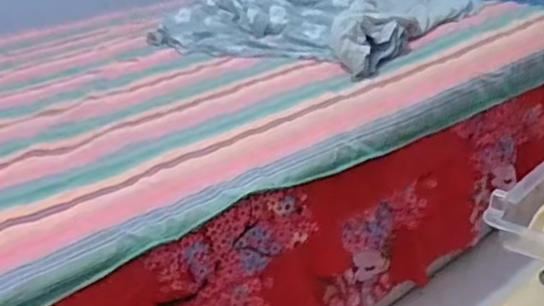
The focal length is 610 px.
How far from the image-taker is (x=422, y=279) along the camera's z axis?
4.739 ft

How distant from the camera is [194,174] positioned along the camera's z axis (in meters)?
1.12

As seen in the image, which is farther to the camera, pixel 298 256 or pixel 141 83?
pixel 141 83

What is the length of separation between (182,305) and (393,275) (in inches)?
21.47

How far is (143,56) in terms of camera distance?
1888 mm

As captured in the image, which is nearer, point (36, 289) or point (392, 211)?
point (36, 289)

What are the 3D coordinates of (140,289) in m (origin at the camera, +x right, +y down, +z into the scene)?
(-0.205, 0.217, 0.999)

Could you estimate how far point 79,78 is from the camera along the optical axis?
1772 millimetres

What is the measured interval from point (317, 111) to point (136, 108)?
0.45 m

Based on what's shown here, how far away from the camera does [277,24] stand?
5.884 ft

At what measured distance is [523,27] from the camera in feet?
5.32

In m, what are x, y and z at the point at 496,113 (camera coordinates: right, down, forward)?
(0.557, -0.098, 1.449)

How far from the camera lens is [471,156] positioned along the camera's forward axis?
1.44 m

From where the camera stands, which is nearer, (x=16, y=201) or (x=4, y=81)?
(x=16, y=201)

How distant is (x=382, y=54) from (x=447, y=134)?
0.980 ft

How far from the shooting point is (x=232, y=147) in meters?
1.21

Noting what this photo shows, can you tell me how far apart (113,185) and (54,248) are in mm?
178

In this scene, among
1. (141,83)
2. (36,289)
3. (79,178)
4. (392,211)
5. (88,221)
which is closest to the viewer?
(36,289)

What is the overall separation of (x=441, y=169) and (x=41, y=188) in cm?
82.4

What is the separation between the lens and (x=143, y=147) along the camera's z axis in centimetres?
126.3

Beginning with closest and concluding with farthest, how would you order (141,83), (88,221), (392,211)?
(88,221)
(392,211)
(141,83)

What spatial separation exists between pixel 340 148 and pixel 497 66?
0.53 metres

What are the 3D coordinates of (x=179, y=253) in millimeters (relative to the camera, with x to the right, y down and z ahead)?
(-148, 165, 1026)
